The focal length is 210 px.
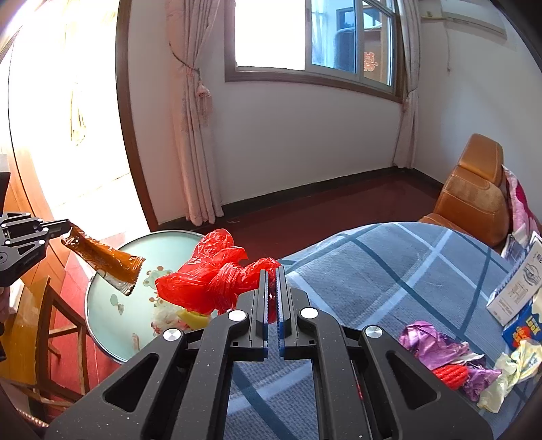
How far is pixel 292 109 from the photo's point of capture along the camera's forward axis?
3.897 feet

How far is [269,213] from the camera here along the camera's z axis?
4.843 ft

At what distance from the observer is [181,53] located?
0.65 meters

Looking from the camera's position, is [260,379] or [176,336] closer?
[176,336]

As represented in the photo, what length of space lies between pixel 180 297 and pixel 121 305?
9.83 inches

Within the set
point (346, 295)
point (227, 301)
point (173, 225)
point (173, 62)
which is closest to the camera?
point (227, 301)

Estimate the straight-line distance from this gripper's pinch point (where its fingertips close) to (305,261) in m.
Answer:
0.13

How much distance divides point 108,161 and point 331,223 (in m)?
2.64

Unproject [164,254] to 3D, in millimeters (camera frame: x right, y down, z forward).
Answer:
(-177, 55, 323)

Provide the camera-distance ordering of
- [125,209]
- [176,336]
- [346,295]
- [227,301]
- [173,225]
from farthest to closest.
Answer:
[125,209]
[173,225]
[346,295]
[227,301]
[176,336]

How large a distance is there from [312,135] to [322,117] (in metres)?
0.16

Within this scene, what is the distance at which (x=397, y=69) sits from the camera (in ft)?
4.67

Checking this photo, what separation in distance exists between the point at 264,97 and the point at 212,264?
119.0 centimetres

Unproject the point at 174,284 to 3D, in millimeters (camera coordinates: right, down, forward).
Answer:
(-62, 42, 126)

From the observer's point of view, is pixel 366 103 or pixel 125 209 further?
pixel 125 209

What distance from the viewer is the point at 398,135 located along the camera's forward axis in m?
1.85

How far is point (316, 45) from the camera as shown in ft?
3.46

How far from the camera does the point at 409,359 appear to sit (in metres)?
0.05

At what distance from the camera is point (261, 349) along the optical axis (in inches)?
2.54

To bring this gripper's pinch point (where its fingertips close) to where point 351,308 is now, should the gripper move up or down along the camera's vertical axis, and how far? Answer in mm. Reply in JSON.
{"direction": "down", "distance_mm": 53}

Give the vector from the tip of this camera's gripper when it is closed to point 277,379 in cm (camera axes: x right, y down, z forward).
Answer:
(0.7, 9.1, 0.5)

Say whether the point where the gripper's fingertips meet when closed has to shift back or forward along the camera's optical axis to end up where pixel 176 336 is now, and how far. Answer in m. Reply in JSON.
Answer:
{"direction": "back", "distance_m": 0.065}

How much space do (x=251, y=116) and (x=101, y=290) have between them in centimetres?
113.2

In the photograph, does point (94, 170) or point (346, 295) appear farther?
point (94, 170)

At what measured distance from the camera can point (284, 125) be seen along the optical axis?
1.23 metres

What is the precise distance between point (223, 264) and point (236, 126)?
3.653 feet

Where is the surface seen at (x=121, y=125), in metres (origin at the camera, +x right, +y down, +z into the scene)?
(-0.723, -0.479, 0.764)
